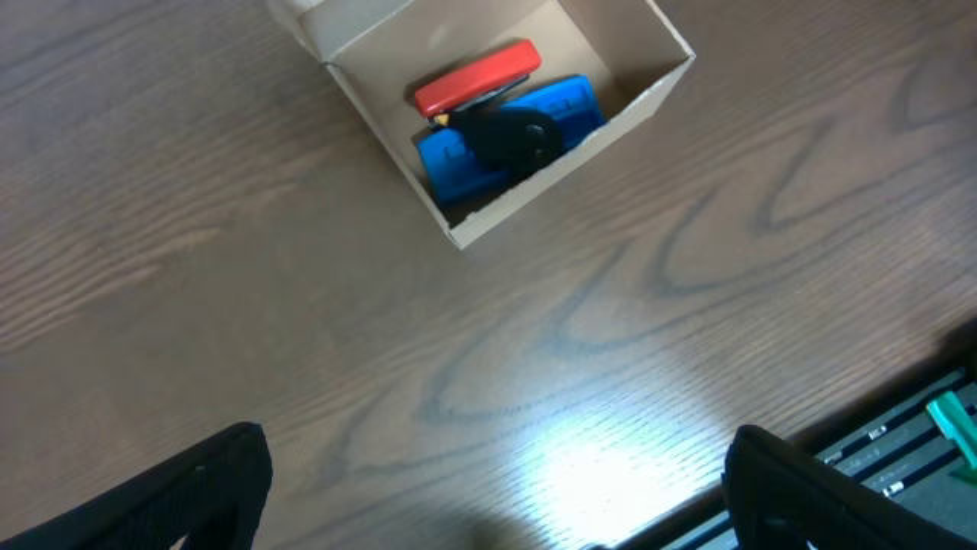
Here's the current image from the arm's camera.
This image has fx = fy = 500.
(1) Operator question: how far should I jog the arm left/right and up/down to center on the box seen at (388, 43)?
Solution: Left: 7.1 cm; up: 6.6 cm.
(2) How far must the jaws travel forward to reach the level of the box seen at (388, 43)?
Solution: 30.6 cm.
